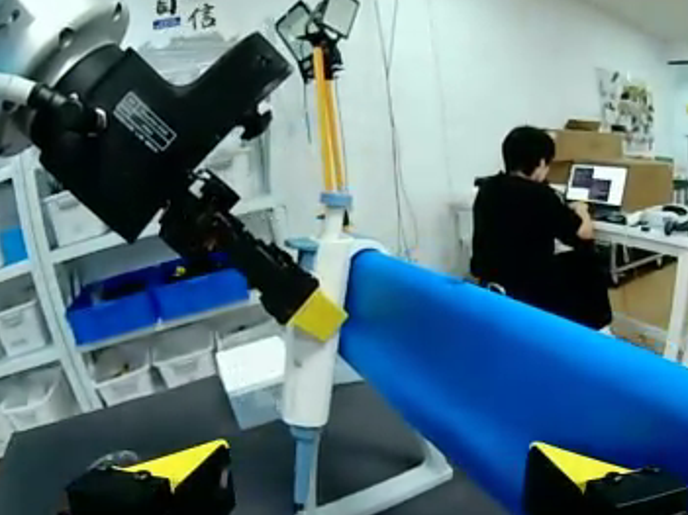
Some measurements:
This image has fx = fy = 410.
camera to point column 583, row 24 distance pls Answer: 3057 mm
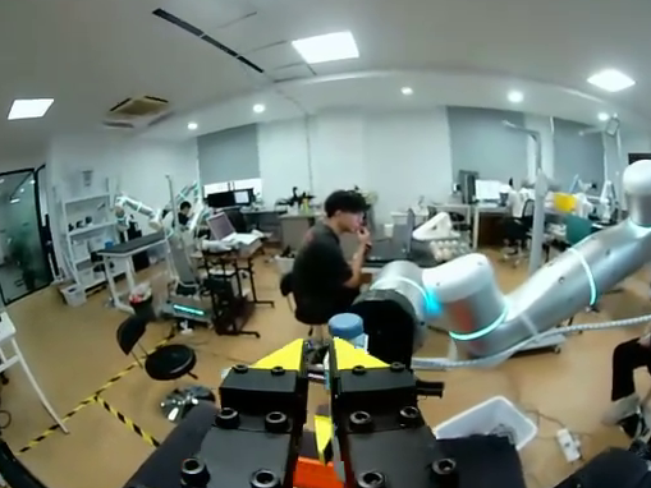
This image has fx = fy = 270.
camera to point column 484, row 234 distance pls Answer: 4391 mm
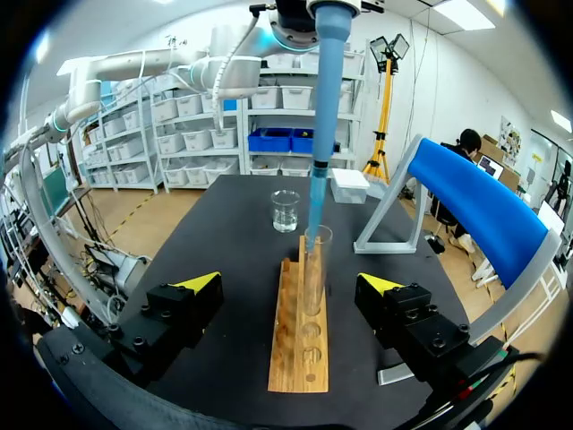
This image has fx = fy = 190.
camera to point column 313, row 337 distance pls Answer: 170 mm
